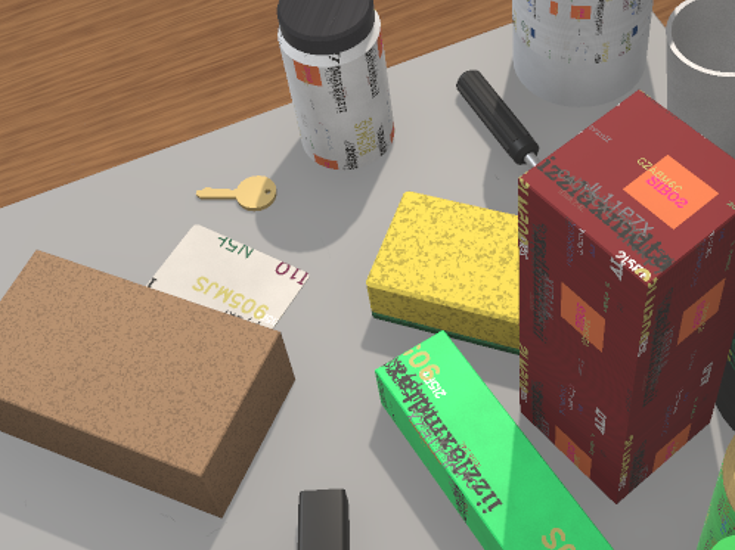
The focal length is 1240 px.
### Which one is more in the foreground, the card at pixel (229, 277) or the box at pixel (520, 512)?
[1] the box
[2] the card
1

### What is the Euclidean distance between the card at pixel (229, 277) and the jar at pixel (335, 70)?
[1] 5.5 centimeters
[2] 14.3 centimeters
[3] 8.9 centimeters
2

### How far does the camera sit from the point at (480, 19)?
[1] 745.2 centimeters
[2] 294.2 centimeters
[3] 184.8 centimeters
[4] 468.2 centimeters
3

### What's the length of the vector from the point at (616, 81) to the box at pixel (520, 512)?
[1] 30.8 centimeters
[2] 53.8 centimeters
1

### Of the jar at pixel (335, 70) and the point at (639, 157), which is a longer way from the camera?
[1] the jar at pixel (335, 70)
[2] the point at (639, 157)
1

